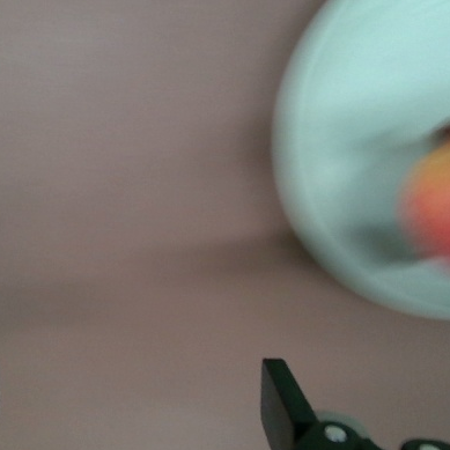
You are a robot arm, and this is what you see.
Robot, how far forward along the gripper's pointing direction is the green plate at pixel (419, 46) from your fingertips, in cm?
roughly 10.6 cm

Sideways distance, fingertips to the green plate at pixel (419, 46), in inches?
right by 6.2 in

